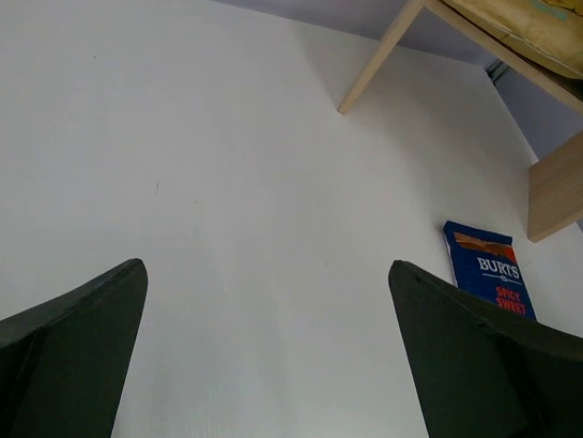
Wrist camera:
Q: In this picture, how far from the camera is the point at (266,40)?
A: 69.5 cm
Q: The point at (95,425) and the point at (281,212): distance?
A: 42.2 cm
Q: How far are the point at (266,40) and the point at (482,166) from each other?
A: 44.4 cm
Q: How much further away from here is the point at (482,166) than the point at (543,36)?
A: 27.7 cm
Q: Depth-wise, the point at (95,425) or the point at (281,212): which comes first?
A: The point at (95,425)
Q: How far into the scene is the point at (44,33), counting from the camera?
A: 51.2 cm
